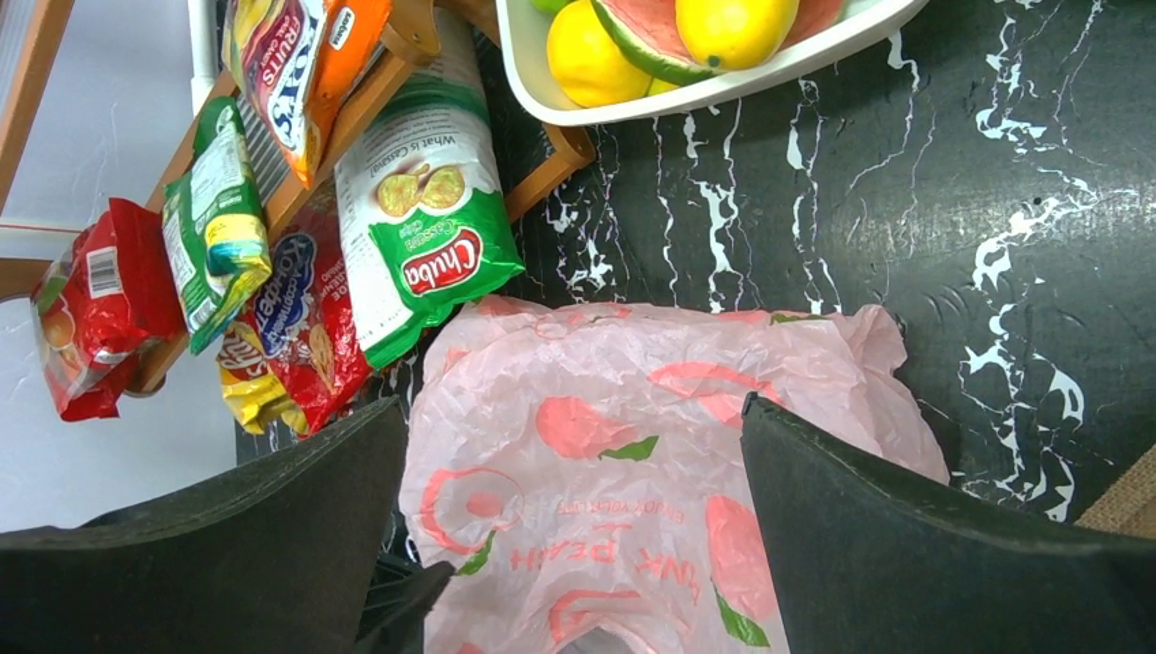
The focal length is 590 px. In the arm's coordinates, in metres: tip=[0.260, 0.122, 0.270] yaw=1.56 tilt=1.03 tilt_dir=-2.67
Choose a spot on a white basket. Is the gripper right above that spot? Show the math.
White basket: at (818, 47)
Where the gripper would land: (759, 373)
Offset right in the image ≈ 0.016 m
Offset up in the image ≈ 0.154 m
Image right, in the arm's axes = (cos(yaw), sin(yaw)) = (cos(1.56), sin(1.56)) = (0.011, 1.000)
Image up, in the arm's axes = (-sin(yaw), cos(yaw)) = (-1.000, 0.011)
Move = offset right × image right + offset up × image up = 0.016 × (0.011, 1.000) + 0.154 × (-1.000, 0.011) = (-0.154, 0.018) m
Goal = tip + move = (0.260, 0.122) + (-0.154, 0.018) = (0.106, 0.140) m
Length of the move = √((-0.154)² + 0.018²) = 0.155 m
Lined up (within 0.02 m)? 0.155 ≥ 0.02, so no
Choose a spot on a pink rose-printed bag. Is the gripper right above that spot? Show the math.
Pink rose-printed bag: at (655, 450)
Where the gripper would land: (759, 373)
Offset right in the image ≈ -0.075 m
Offset up in the image ≈ -0.050 m
Image right, in the arm's axes = (cos(yaw), sin(yaw)) = (cos(1.56), sin(1.56)) = (0.011, 1.000)
Image up, in the arm's axes = (-sin(yaw), cos(yaw)) = (-1.000, 0.011)
Move = offset right × image right + offset up × image up = -0.075 × (0.011, 1.000) + (-0.050) × (-1.000, 0.011) = (0.049, -0.076) m
Goal = tip + move = (0.260, 0.122) + (0.049, -0.076) = (0.309, 0.046) m
Length of the move = √(0.049² + (-0.076)²) = 0.090 m
Lined up (within 0.02 m)? 0.090 ≥ 0.02, so no
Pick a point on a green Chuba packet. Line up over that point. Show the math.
Green Chuba packet: at (424, 232)
Where the gripper would land: (759, 373)
Offset right in the image ≈ -0.229 m
Offset up in the image ≈ 0.086 m
Image right, in the arm's axes = (cos(yaw), sin(yaw)) = (cos(1.56), sin(1.56)) = (0.011, 1.000)
Image up, in the arm's axes = (-sin(yaw), cos(yaw)) = (-1.000, 0.011)
Move = offset right × image right + offset up × image up = -0.229 × (0.011, 1.000) + 0.086 × (-1.000, 0.011) = (-0.089, -0.228) m
Goal = tip + move = (0.260, 0.122) + (-0.089, -0.228) = (0.171, -0.106) m
Length of the move = √((-0.089)² + (-0.228)²) = 0.245 m
Lined up to begin with (within 0.02 m)? 0.245 ≥ 0.02, so no
